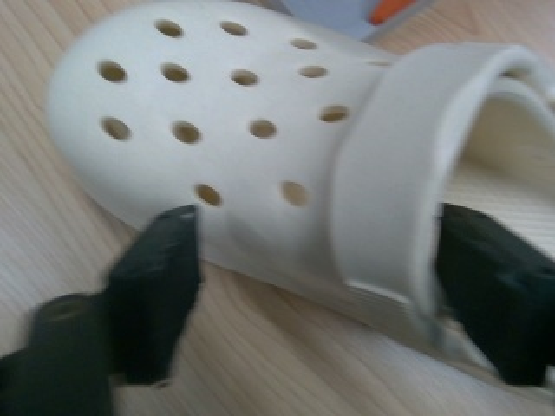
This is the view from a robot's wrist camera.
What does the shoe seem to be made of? It seems to be made of molded foam or rubber.
Point (297, 297) closer than point (125, 80)? No
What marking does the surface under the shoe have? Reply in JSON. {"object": "surface", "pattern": "wood grain"}
What's the range from the camera to point (229, 52)? (in inches) Just the number. 5.3
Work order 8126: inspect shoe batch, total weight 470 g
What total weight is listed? 470 g
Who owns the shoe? The photo can't tell me who owns it.
which is deeper the clog at (264, 146) or point (167, 309) clog at (264, 146)
